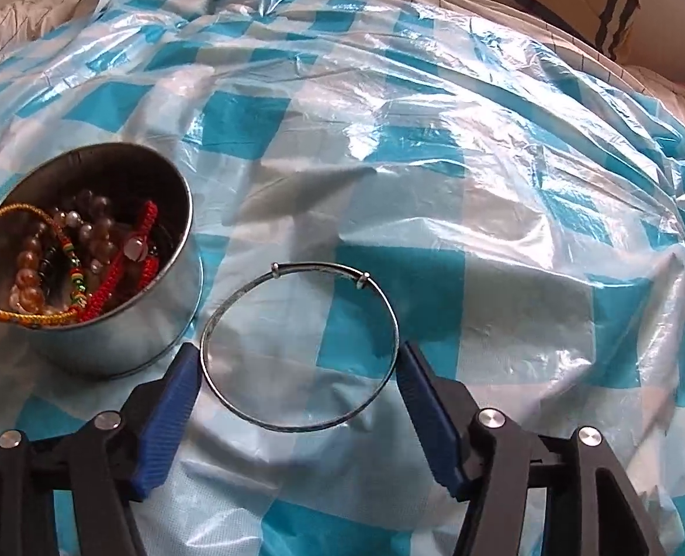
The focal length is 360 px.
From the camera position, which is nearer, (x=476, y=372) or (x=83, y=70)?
(x=476, y=372)

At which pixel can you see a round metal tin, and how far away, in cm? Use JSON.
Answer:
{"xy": [134, 336], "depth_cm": 11.0}

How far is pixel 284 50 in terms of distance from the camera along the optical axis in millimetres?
257

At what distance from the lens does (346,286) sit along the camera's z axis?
5.95 inches

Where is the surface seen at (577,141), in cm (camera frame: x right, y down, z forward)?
(22.1, -12.0, 26.1)

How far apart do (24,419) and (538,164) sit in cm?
32.0

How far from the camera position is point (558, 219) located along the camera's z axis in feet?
0.583

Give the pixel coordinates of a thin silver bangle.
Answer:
(297, 345)

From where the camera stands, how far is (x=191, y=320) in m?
0.145

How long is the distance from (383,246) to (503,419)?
9.0 centimetres

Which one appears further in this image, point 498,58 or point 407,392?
point 498,58

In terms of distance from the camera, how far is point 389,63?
292 mm

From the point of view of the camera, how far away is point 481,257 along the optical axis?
5.45 inches

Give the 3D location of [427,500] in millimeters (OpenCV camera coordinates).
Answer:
(30, 72, 98)

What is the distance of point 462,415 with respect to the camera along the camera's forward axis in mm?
80

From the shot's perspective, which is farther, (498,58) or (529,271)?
(498,58)

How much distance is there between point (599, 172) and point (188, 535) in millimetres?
339

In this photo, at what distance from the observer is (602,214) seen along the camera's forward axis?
19.7cm

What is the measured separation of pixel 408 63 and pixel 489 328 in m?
0.297
